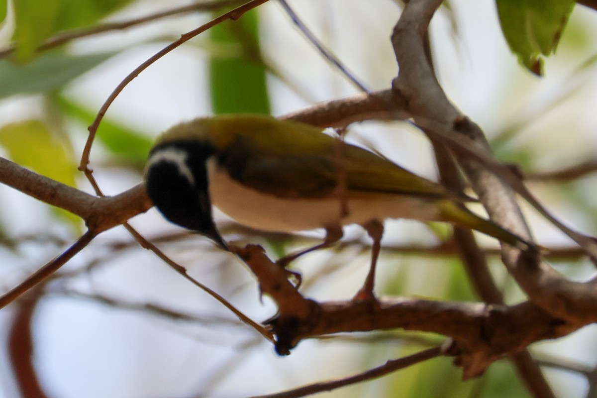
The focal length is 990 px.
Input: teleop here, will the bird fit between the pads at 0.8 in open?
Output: no
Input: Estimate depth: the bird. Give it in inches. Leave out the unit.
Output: 11.9
